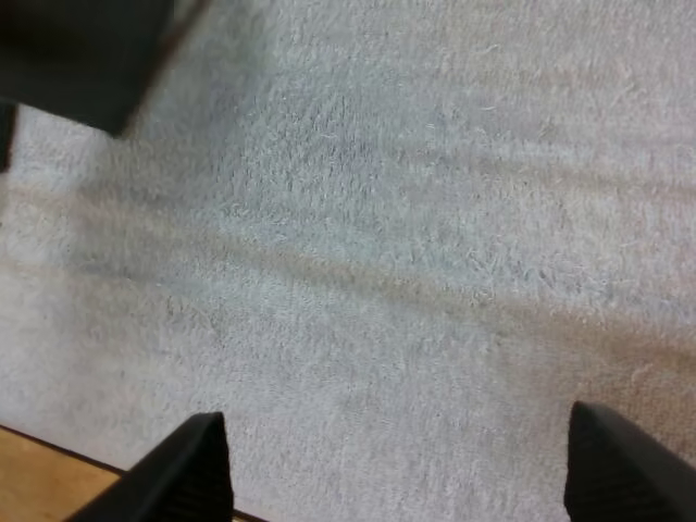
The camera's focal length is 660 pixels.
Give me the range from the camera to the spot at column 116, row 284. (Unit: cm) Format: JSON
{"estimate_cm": 41.9}
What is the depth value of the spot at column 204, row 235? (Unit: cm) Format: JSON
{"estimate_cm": 39.5}
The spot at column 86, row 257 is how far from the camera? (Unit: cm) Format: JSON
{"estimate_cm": 43.1}
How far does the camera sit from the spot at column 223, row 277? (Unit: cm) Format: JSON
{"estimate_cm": 38.7}
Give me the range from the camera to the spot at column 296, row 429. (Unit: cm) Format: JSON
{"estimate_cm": 36.0}
